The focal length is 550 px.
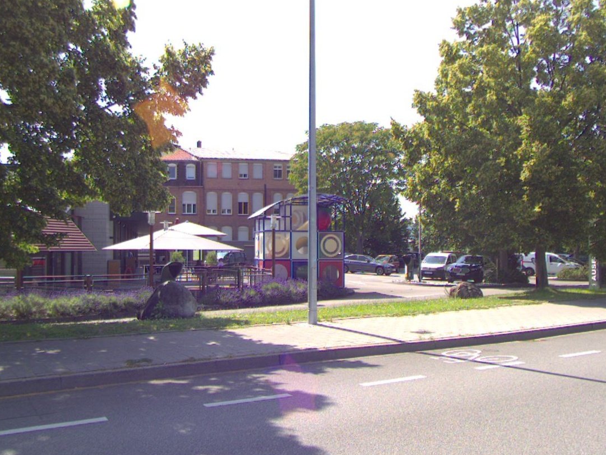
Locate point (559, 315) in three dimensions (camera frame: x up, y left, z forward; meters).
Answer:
(-1.84, -5.53, 12.52)

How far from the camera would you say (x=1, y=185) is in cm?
865

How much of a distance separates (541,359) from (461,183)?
12.2 meters

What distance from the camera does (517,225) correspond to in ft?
62.4

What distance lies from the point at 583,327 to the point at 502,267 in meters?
21.6

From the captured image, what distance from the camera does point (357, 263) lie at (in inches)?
1673

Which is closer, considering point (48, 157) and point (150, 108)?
point (48, 157)

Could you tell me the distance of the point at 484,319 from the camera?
11415 millimetres

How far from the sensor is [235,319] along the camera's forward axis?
1015 cm

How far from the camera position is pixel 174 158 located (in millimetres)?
69778

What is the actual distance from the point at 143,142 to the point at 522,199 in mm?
12285

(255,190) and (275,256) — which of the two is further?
(255,190)

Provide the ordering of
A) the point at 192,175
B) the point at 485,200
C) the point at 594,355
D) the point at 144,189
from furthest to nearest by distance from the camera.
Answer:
the point at 192,175, the point at 485,200, the point at 144,189, the point at 594,355

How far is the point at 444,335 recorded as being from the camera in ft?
31.7

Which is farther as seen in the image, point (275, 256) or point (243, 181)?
point (243, 181)

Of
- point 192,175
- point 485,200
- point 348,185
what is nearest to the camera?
point 485,200

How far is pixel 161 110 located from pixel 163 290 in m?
3.52

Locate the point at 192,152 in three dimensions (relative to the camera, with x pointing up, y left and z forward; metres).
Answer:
(9.34, 14.48, 70.92)

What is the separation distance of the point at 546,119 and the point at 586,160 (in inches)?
64.3

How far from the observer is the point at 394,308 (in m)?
12.5

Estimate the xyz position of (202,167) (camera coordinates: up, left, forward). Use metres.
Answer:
(7.48, 13.12, 70.63)

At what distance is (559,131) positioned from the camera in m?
20.1

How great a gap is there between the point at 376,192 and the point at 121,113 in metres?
46.3
